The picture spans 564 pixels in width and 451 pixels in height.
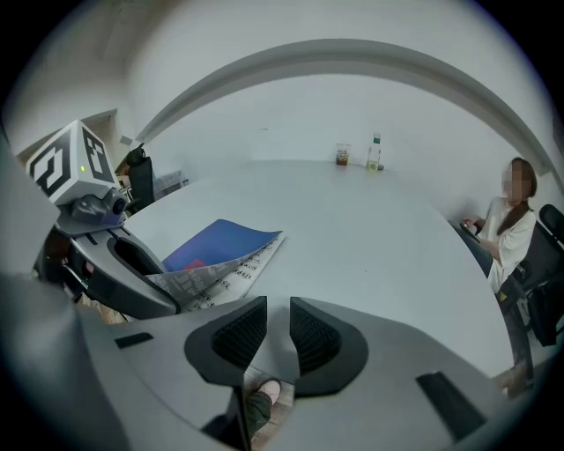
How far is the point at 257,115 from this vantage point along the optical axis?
2.503 feet

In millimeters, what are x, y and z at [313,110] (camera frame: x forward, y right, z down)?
(639, 203, -746)

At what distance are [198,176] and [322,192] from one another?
1.506 metres

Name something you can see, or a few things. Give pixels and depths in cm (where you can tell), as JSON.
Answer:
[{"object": "person", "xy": [510, 221]}, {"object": "cup", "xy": [342, 155], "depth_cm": 65.4}, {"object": "small bottle", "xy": [375, 151], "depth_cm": 54.3}, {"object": "cover", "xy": [211, 245], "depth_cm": 19.6}]

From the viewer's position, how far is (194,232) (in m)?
0.228

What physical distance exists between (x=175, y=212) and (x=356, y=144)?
3.151 ft

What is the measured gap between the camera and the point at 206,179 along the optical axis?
59.9 centimetres

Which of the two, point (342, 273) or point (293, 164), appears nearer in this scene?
point (342, 273)

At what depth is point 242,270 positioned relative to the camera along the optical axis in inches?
6.20

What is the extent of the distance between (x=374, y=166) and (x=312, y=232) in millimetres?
696

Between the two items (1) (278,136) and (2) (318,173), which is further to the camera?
(1) (278,136)

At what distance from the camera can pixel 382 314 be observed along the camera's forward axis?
10.2 centimetres

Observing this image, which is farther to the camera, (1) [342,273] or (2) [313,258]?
(2) [313,258]

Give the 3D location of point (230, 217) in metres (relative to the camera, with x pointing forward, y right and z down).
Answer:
(0.265, -0.102, -0.032)

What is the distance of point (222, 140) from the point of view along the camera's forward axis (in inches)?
37.81

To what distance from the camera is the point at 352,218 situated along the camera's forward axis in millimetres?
237

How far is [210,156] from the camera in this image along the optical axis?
43.30 inches

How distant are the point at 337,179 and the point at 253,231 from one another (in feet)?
1.253
